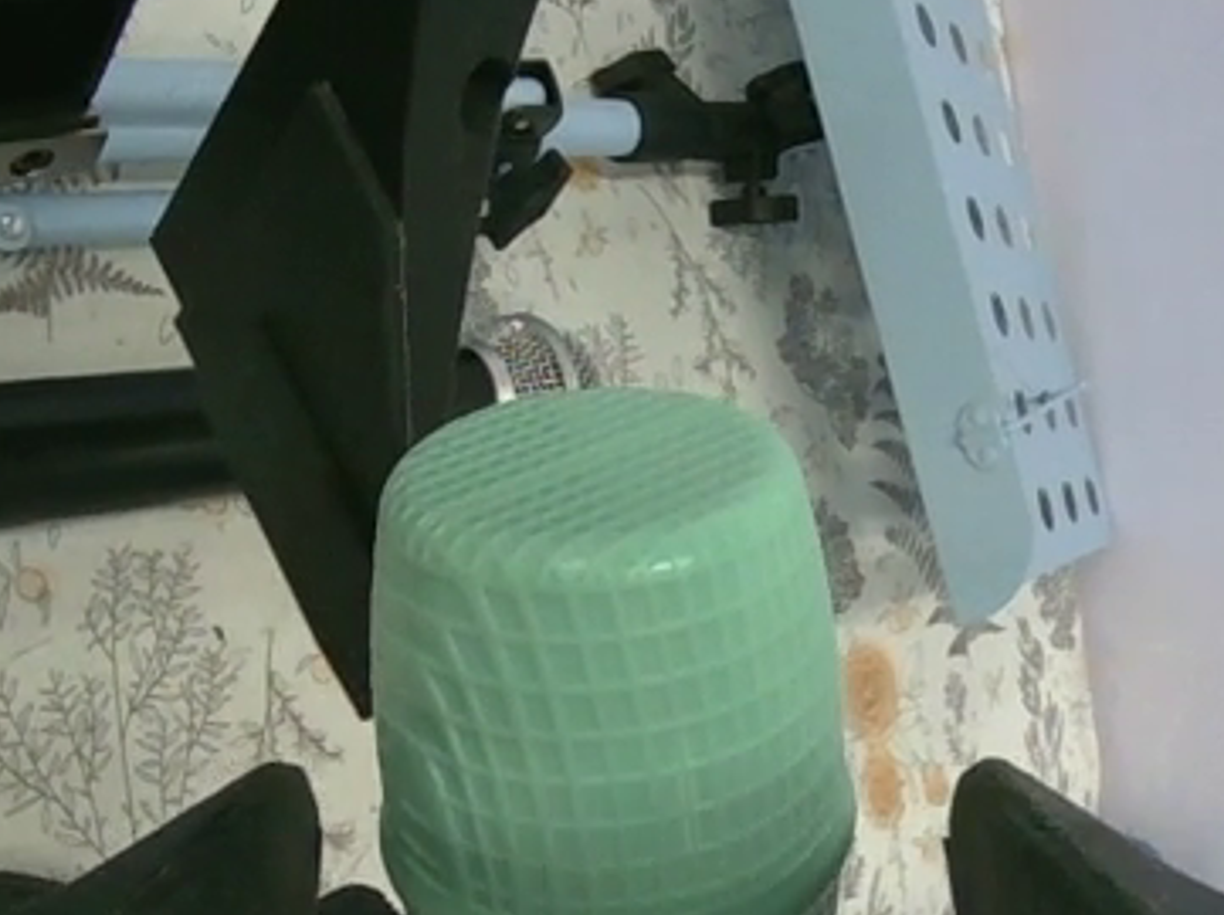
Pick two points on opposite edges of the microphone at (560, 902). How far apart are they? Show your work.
True size ≈ 3.8 cm
Opposite edges: (408, 911), (838, 888)
Size in pixels = √((838 − 408)² + (911 − 888)²) = 431 px
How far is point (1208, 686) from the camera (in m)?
0.694
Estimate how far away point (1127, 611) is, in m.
0.724
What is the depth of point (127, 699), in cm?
38.5
